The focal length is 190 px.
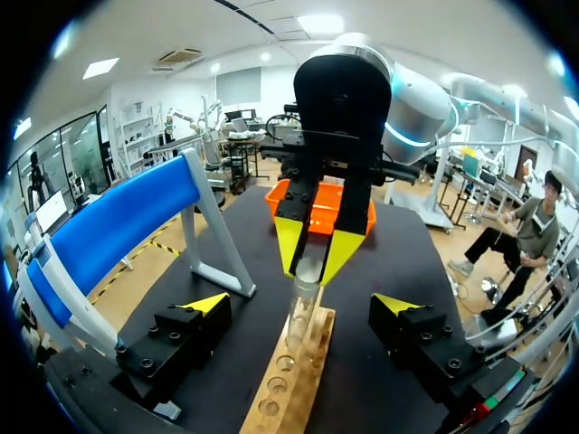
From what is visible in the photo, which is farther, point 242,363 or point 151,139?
point 151,139

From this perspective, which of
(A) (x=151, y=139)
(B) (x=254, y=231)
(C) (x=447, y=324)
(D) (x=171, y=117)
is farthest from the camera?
(A) (x=151, y=139)

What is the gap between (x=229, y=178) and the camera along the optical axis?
97.14 inches

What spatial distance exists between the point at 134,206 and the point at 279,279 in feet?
1.00

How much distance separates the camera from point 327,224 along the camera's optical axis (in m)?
0.49

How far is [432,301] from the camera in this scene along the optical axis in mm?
324

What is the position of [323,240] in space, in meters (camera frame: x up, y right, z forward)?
(-0.035, 0.064, 0.498)

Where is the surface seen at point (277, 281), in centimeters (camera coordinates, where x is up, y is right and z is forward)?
(-11.4, -4.4, 38.4)

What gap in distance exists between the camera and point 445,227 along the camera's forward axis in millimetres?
1783

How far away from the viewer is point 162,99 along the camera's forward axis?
9.892ft

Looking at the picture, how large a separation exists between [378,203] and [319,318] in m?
0.52

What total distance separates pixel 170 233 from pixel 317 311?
2.00m

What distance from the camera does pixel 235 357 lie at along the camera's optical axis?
0.802ft

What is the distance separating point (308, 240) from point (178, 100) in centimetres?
556.5

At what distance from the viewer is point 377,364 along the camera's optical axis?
23.3 centimetres

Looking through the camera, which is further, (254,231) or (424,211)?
(424,211)

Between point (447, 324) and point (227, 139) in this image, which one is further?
point (227, 139)

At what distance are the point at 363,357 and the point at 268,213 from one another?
1.557 ft

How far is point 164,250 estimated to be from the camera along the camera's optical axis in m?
1.50

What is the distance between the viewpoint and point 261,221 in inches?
21.95

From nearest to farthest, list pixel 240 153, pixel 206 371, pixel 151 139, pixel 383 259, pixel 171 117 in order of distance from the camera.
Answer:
pixel 206 371
pixel 383 259
pixel 171 117
pixel 240 153
pixel 151 139

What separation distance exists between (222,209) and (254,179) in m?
0.95

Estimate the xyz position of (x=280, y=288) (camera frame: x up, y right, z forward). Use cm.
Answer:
(-12.5, -3.7, 36.9)
